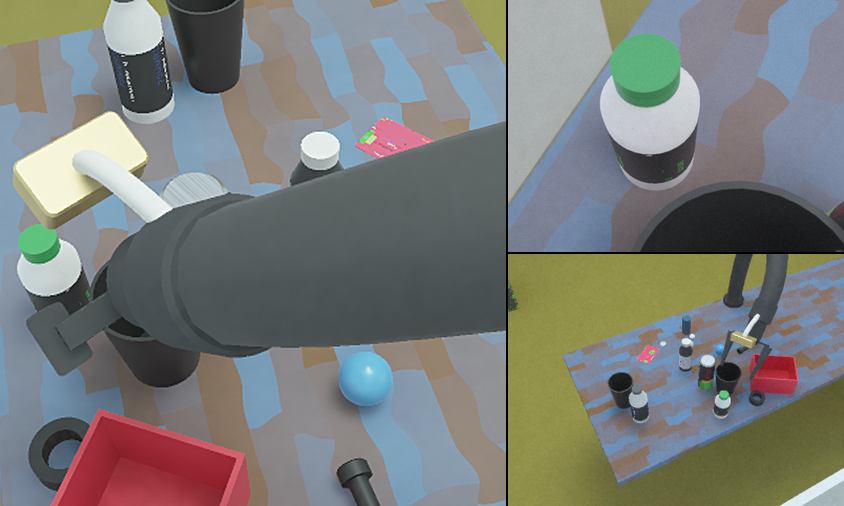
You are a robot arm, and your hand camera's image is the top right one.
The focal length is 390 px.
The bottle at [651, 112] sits 6.8 inches from the camera.
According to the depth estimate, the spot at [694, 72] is 11.3 inches from the camera.
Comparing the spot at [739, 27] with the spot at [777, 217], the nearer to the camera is the spot at [777, 217].
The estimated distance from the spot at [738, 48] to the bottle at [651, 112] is 5.8 inches.
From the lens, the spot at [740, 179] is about 9.9 inches away.
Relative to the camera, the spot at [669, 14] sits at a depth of 12.3 inches.
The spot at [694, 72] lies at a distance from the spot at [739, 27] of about 2.1 inches.
